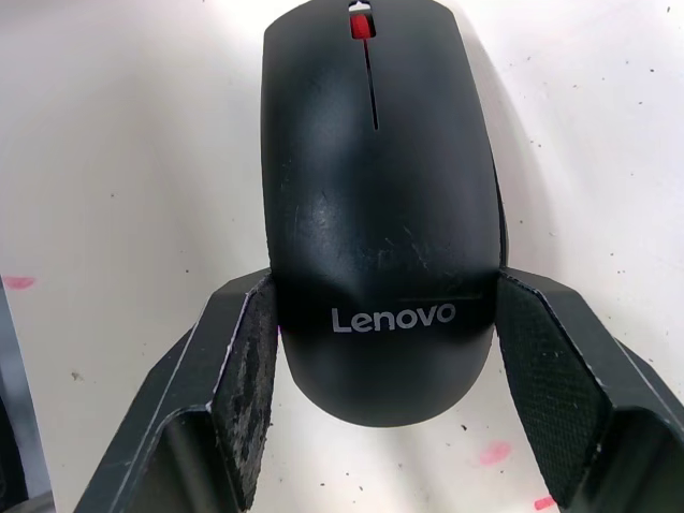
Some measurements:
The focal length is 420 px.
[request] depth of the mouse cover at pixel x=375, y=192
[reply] Roughly 0.087 m
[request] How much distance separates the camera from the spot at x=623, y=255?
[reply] Roughly 0.119 m
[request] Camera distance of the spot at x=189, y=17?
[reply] Roughly 0.134 m
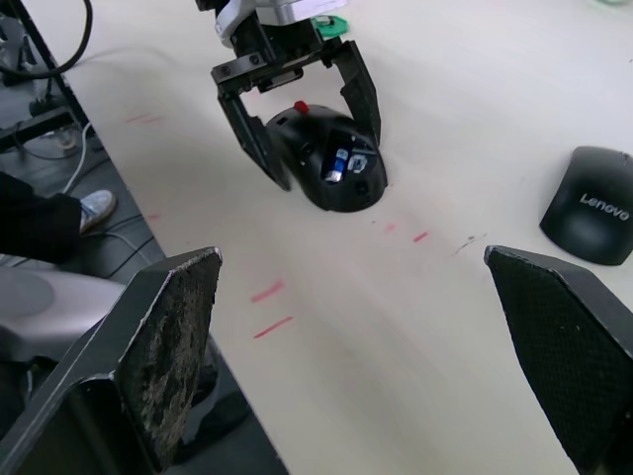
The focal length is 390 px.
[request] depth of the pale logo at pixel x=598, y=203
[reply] Roughly 0.227 m
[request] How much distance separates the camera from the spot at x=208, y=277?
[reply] Roughly 0.094 m
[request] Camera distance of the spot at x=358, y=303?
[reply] Roughly 0.213 m
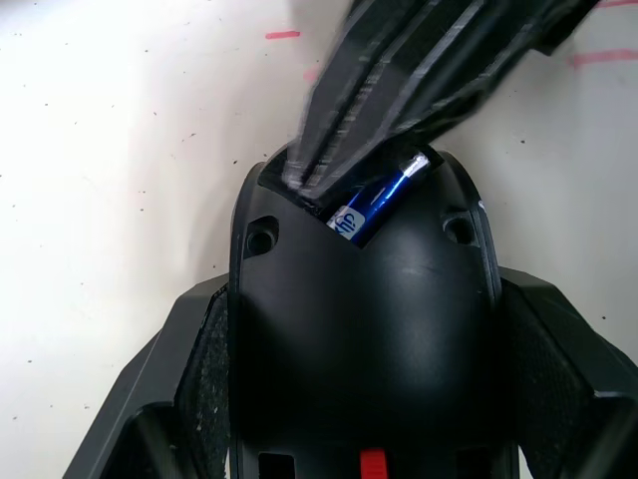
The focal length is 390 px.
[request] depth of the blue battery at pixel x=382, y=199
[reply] Roughly 0.079 m
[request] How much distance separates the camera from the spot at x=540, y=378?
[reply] Roughly 0.066 m
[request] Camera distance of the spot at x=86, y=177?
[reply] Roughly 0.114 m
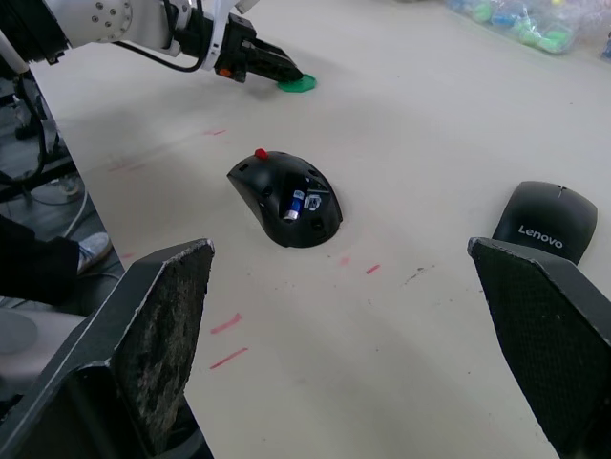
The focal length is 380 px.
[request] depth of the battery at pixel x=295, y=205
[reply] Roughly 0.263 m
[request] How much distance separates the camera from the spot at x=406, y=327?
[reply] Roughly 0.216 m
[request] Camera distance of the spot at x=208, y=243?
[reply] Roughly 0.101 m
